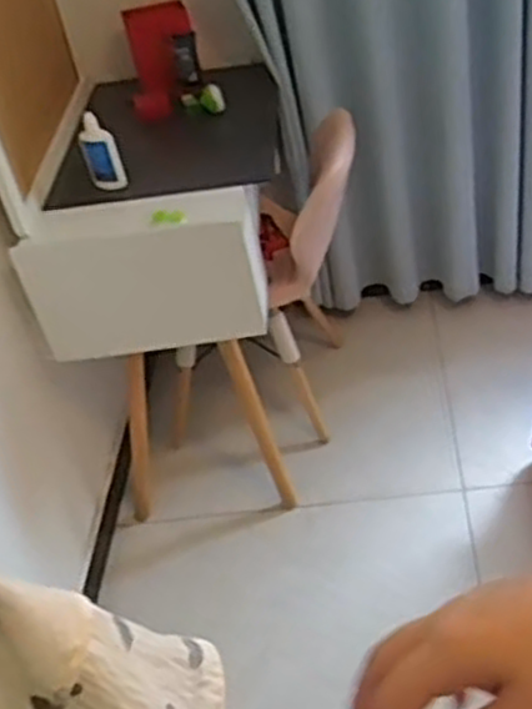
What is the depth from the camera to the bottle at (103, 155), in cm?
161.7
